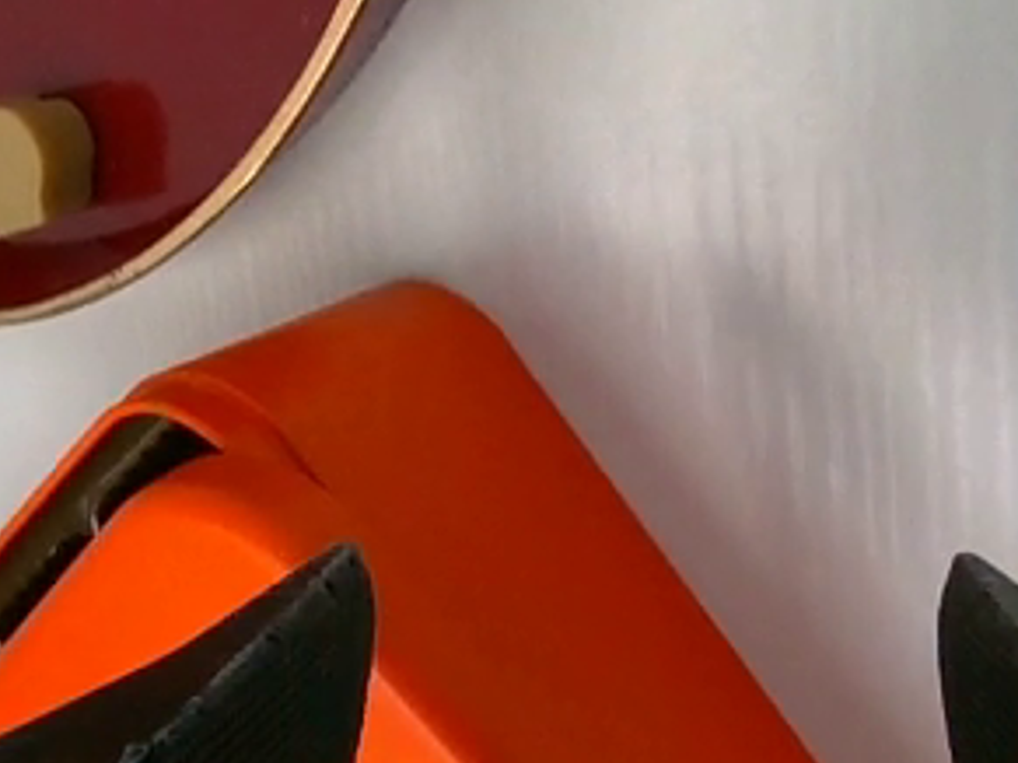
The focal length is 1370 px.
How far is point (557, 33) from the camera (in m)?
0.205
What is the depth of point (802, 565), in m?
0.216
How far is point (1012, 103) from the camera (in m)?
0.177
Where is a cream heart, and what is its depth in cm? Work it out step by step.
Position in the image: (15, 162)
Endpoints: (6, 104), (17, 233)
Span in the image = √((17 − 6)² + (233 − 104)²) = 129 px
Actual span ≈ 2.3 cm
Depth = focal length × actual span / span in the image = 1370 × 2.3 / 129 = 24.4 cm
